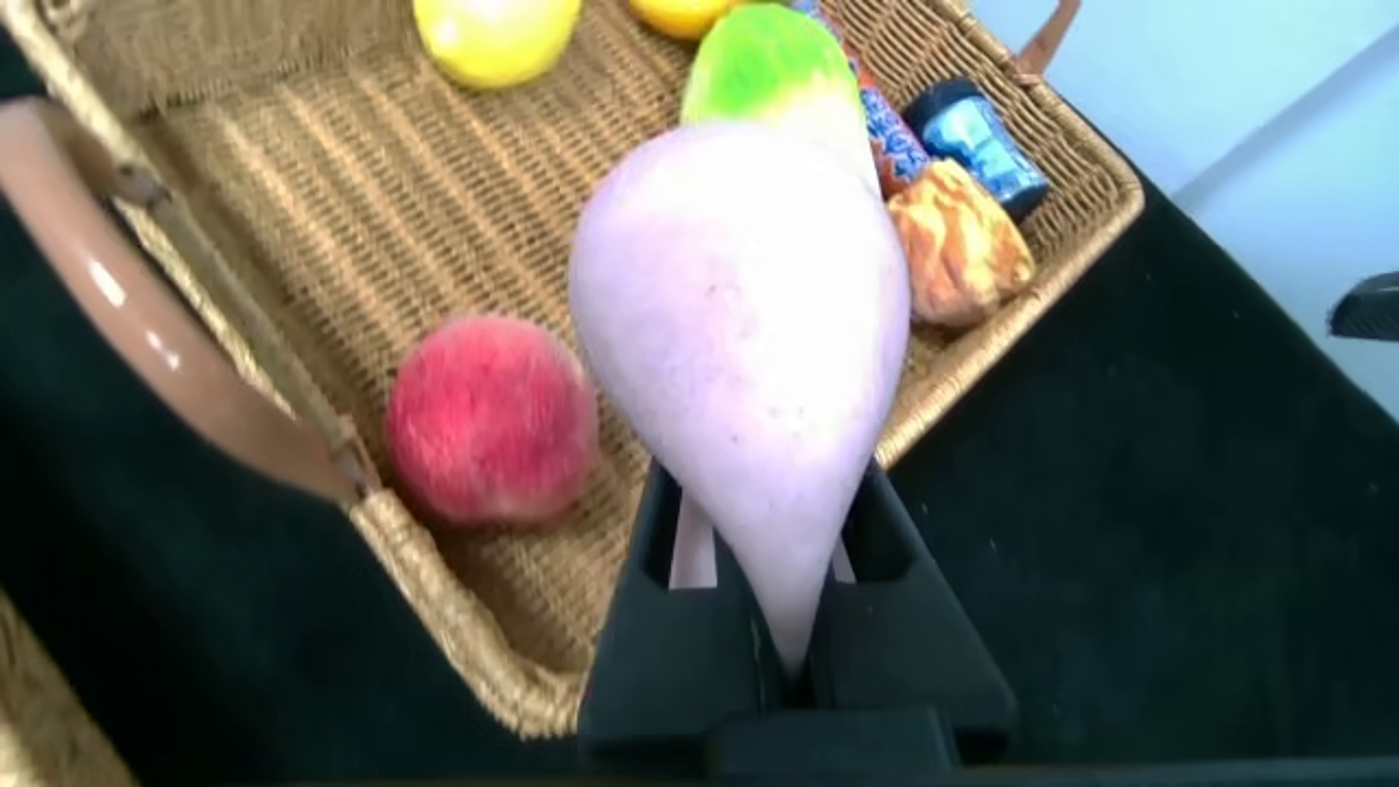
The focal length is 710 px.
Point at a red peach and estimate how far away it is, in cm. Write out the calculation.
Pixel: (492, 420)
Endpoints: (385, 423), (595, 415)
Size in the image = sqrt((595 - 385)^2 + (423 - 415)^2) = 210 px
Physical size ≈ 6.2 cm
Depth = focal length * physical size / size in the image = 710 * 6.2 / 210 = 21.0 cm
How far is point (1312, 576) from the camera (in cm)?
36.5
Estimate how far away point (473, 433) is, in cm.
19.7
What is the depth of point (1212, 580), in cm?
34.4
